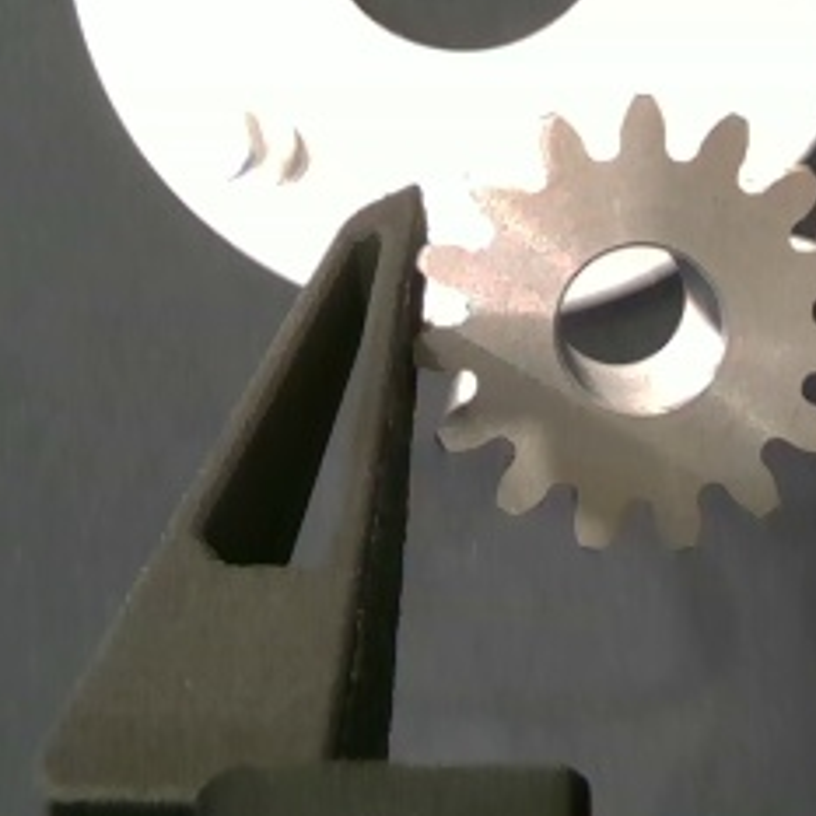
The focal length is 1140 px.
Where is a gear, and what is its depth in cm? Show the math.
Pixel: (646, 429)
Opposite edges: (634, 99), (650, 502)
Apparent span = √((650 − 634)² + (502 − 99)²) = 403 px
Actual span ≈ 3.6 cm
Depth = focal length × actual span ÷ apparent span = 1140 × 3.6 ÷ 403 = 10.2 cm
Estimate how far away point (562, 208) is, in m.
0.101
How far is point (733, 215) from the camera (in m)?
0.101
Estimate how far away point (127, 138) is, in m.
0.203
